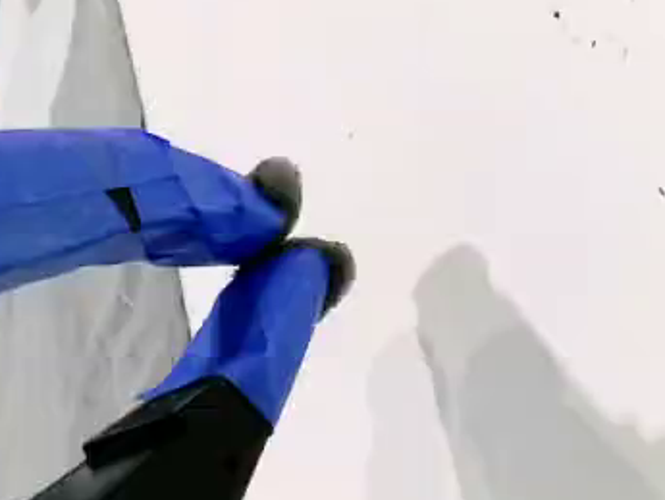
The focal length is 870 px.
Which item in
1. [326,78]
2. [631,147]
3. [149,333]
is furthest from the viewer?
[149,333]

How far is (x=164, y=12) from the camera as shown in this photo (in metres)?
0.278

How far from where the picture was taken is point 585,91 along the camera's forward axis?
5.13 inches

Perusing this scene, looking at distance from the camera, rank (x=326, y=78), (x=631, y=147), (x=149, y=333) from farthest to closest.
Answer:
(x=149, y=333)
(x=326, y=78)
(x=631, y=147)

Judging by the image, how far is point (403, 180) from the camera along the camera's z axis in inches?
6.58

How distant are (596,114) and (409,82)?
48 mm

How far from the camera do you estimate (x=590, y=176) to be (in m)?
0.129

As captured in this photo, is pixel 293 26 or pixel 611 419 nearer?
pixel 611 419

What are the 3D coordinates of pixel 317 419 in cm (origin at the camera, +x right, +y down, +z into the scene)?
(-0.3, 3.5, 18.8)

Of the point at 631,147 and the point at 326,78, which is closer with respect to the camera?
the point at 631,147

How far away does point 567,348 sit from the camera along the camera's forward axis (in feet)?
0.432

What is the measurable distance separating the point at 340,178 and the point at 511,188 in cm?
5.1

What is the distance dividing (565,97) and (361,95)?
0.056 m

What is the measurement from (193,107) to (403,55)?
10.0 cm

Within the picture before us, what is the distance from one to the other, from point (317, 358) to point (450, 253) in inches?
1.91

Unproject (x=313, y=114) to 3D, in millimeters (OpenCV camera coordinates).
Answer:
(-4, -31, 196)

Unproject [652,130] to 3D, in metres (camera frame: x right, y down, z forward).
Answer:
(0.045, -0.017, 0.120)

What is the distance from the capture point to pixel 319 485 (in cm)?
18.7

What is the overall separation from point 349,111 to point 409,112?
21mm

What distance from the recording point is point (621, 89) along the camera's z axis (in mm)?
124

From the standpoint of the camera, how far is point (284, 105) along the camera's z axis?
8.15 inches

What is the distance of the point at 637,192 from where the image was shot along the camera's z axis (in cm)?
12.2
